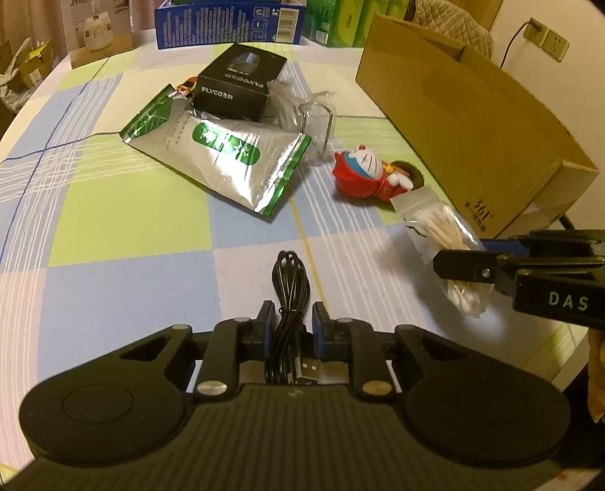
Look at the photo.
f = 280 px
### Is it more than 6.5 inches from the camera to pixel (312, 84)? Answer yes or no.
Yes

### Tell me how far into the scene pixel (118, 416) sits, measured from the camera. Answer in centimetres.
That's 4.3 centimetres.

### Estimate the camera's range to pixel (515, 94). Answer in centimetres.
The camera is 30.3 centimetres from pixel (515, 94).

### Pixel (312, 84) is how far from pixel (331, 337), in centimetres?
~38.4 centimetres

